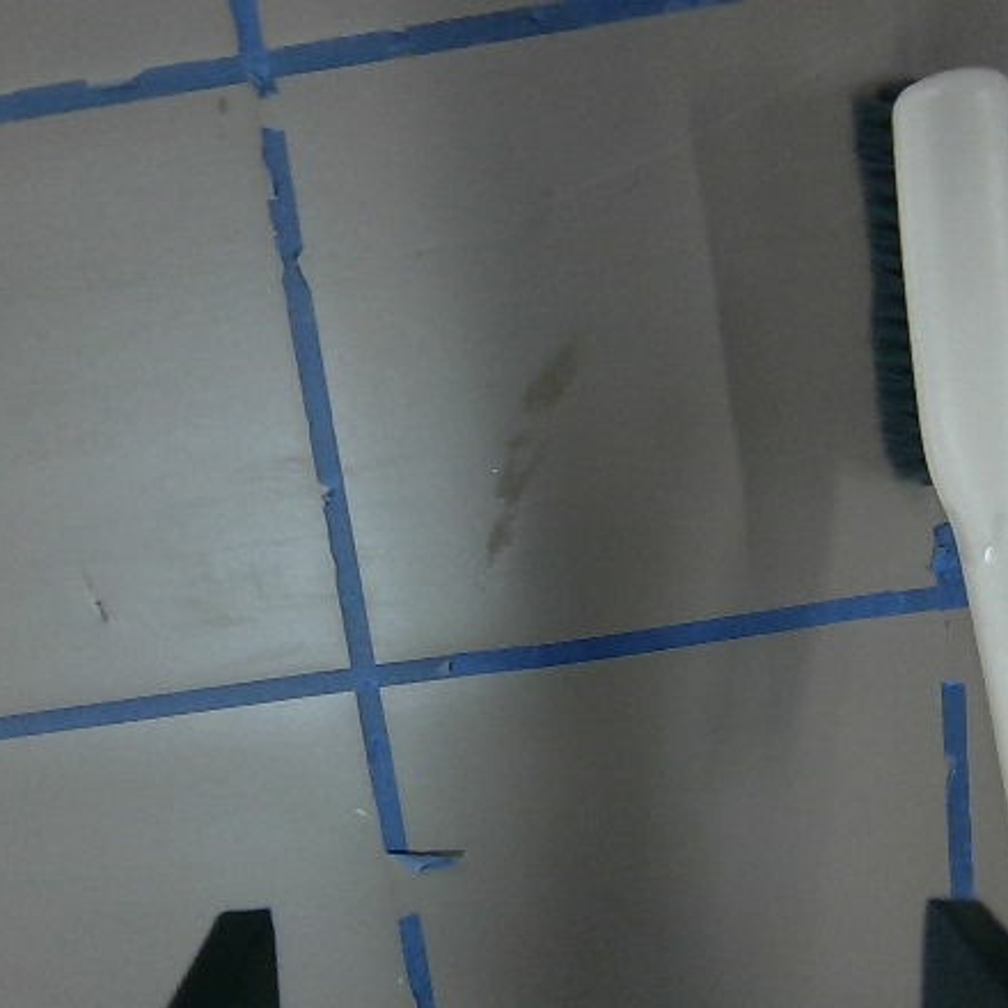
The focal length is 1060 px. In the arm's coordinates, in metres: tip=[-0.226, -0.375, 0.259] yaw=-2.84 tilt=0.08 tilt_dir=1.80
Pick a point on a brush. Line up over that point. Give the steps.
Brush: at (974, 436)
Where the gripper would land: (549, 563)
Gap right in the picture ~ 0.142 m
Gap up in the picture ~ 0.053 m
Picture right, in the arm's axes = (cos(yaw), sin(yaw)) = (cos(-2.84), sin(-2.84)) = (-0.955, -0.297)
Picture up, in the arm's axes = (-sin(yaw), cos(yaw)) = (0.297, -0.955)
Move = gap right * picture right + gap up * picture up = 0.142 * (-0.955, -0.297) + 0.053 * (0.297, -0.955) = (-0.120, -0.093) m
New position = tip + move = (-0.226, -0.375) + (-0.120, -0.093) = (-0.346, -0.468) m
Distance to move = sqrt((-0.120)**2 + (-0.093)**2) = 0.152 m
Lined up to begin with (within 0.02 m)? 0.152 >= 0.02, so no
